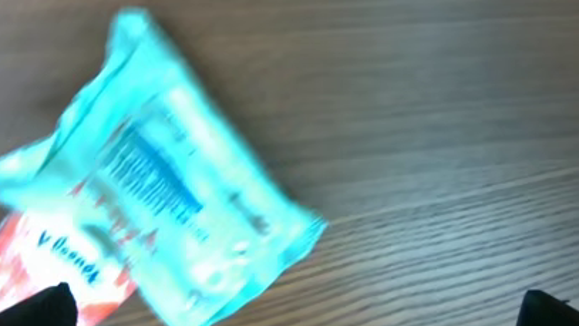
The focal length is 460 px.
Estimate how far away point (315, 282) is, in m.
0.249
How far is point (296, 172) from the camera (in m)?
0.227
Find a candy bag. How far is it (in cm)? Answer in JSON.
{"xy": [144, 168], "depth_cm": 17.4}
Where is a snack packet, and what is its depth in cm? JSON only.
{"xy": [39, 254], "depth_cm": 16.8}
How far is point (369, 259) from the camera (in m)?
0.257
